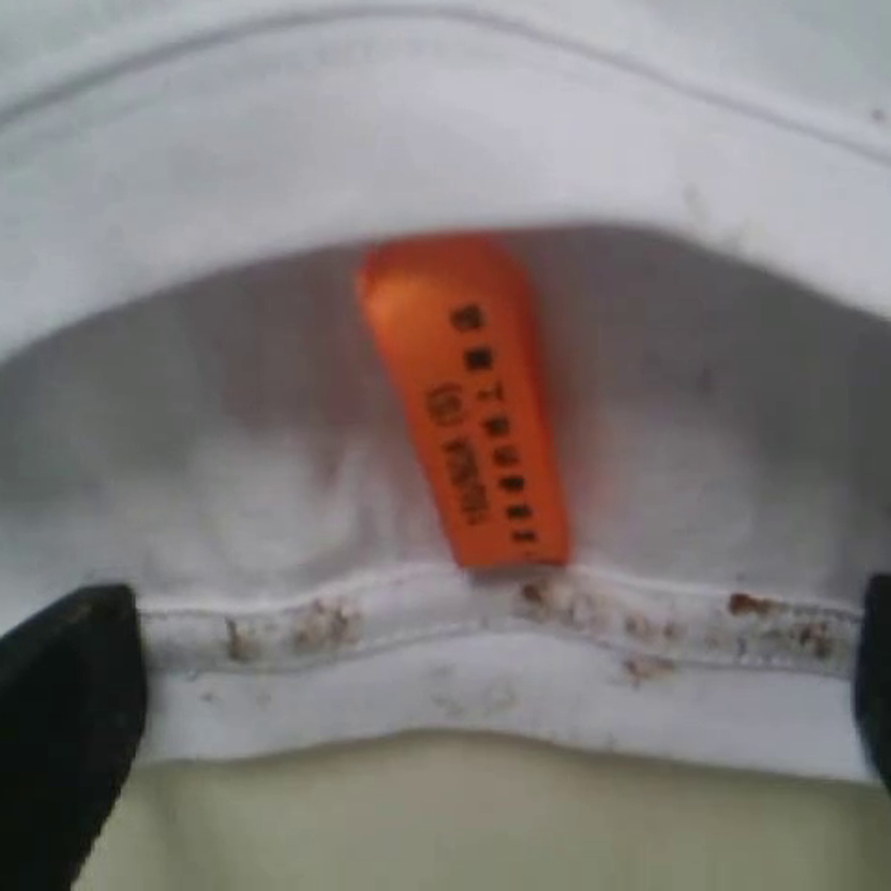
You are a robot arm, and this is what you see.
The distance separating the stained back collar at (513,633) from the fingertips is 3 mm.
